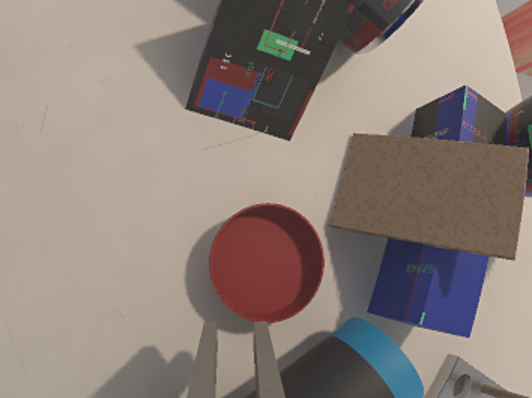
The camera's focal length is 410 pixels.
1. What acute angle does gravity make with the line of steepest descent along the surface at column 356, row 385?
57 degrees
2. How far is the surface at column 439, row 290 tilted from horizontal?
0 degrees
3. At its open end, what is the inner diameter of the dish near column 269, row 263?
5 cm
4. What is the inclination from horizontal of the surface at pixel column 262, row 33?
47 degrees
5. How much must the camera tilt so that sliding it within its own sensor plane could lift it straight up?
70 degrees
